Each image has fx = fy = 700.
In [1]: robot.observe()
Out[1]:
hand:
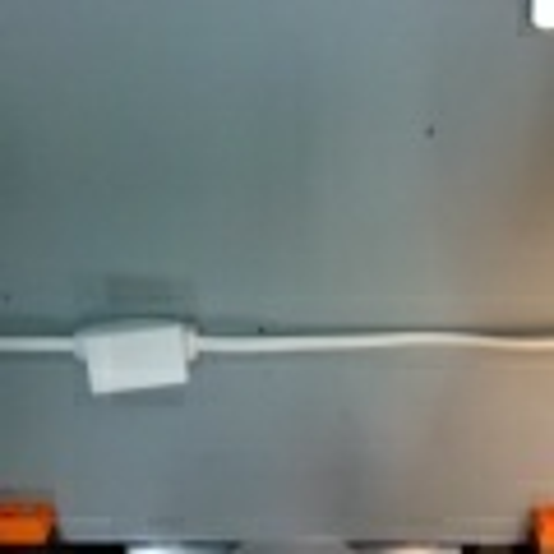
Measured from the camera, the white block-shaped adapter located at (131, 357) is 32.5 centimeters away.
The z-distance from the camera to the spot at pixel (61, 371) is 35.7 centimeters.
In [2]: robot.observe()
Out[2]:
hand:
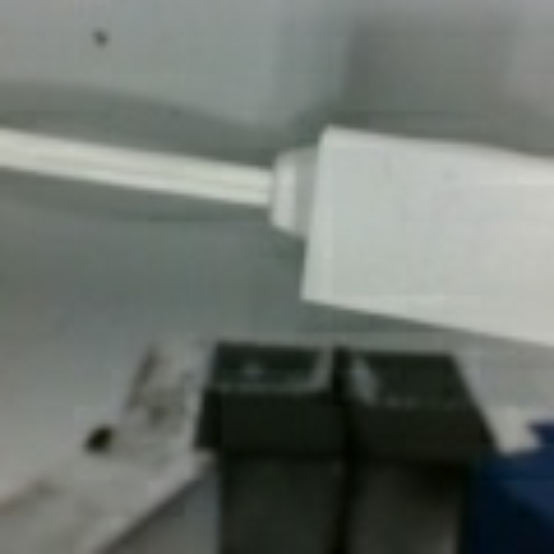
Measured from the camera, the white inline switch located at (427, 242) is 11.8 centimeters away.
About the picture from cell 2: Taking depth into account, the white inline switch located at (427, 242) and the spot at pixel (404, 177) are 1.2 centimeters apart.
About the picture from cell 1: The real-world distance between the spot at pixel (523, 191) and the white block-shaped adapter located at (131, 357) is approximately 19.7 centimeters.
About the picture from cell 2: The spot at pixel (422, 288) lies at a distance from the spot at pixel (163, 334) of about 5.9 centimeters.
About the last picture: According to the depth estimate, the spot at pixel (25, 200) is 13.9 centimeters from the camera.
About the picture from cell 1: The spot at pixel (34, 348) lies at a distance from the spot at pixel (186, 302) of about 7.7 centimeters.
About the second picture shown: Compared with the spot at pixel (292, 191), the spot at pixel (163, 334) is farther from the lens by 2.7 centimeters.
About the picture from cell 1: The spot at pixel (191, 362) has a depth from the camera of 35.5 centimeters.
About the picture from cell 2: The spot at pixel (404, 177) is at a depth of 11.3 centimeters.
